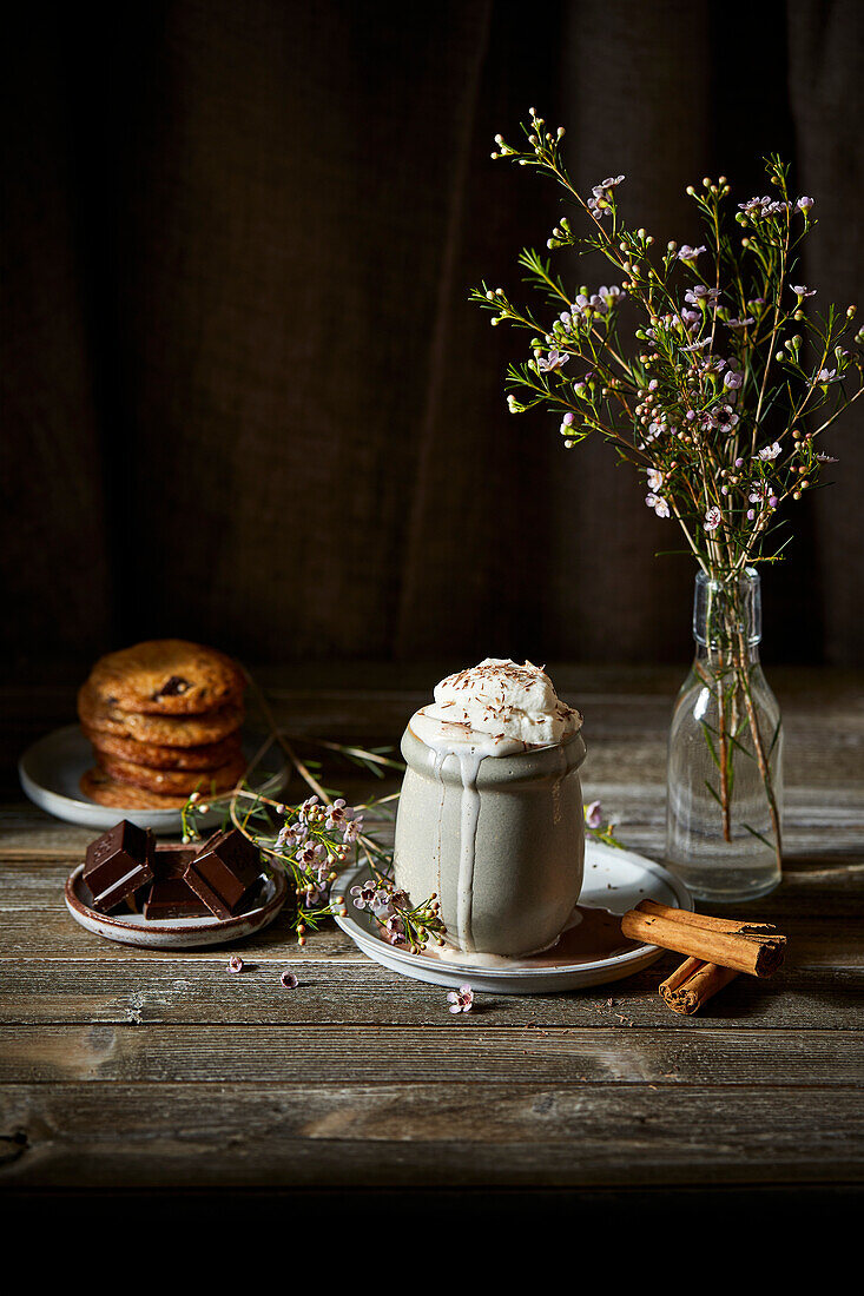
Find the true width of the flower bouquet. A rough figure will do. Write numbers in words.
Seventeen centimetres
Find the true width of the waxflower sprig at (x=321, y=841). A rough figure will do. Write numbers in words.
Nine centimetres
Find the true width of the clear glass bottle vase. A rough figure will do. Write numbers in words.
Five centimetres
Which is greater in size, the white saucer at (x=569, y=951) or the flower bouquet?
The flower bouquet
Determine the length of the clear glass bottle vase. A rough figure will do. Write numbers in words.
Sixteen centimetres
